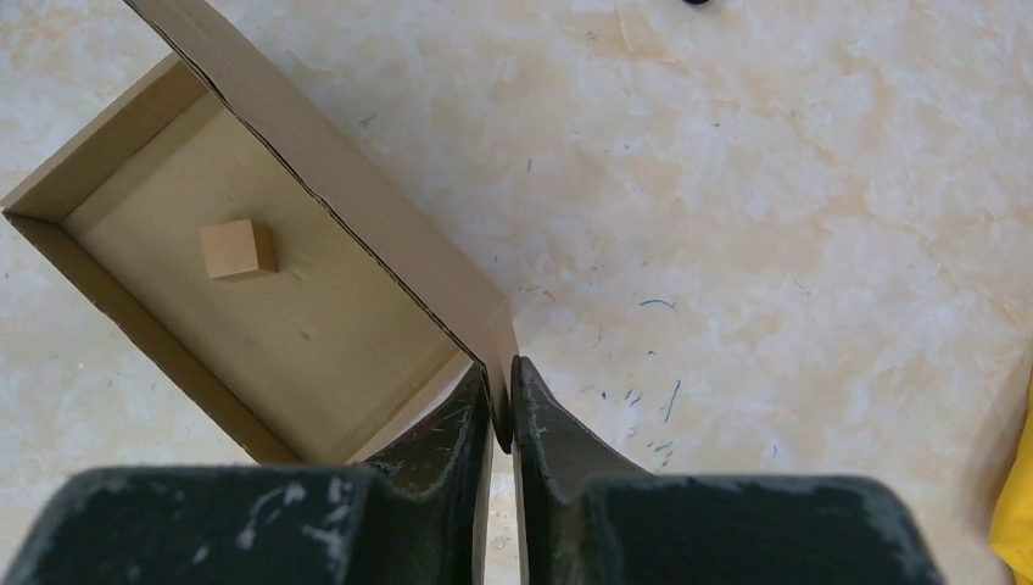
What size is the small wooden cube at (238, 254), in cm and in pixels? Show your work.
True span ≈ 2.8 cm
Endpoints: (233, 222), (243, 278)
Apparent span = sqrt((243 - 233)^2 + (278 - 222)^2) = 57 px
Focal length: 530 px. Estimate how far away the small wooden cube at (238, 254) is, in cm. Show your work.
Depth = focal length * true span / apparent span = 530 * 2.8 / 57 = 26.0 cm
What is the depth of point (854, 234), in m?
0.303
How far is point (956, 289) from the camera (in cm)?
30.7
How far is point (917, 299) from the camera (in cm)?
30.5
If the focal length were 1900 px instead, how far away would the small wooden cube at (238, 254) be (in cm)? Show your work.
Depth = focal length * true span / apparent span = 1900 * 2.8 / 57 = 93.3 cm
